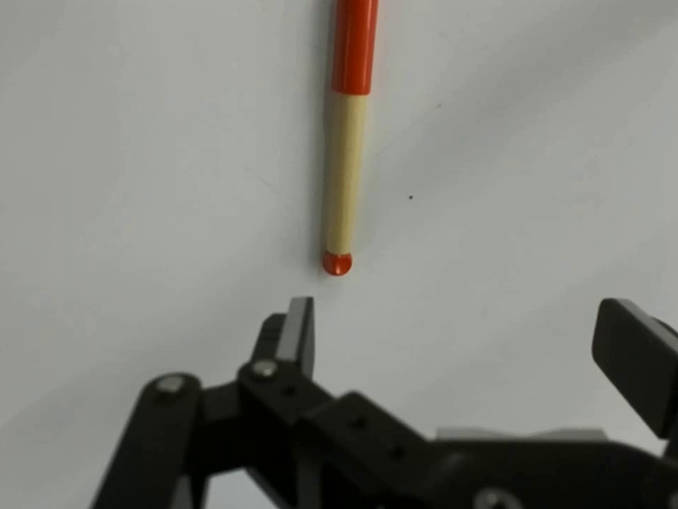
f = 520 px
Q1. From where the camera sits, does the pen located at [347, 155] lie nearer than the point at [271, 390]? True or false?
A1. false

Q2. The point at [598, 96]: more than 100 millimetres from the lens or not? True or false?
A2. true

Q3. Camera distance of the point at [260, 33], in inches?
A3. 8.5 inches

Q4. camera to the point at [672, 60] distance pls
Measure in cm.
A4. 23.0 centimetres

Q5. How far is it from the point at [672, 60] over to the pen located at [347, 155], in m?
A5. 0.154 metres

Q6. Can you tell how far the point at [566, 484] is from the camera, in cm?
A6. 8.5 centimetres

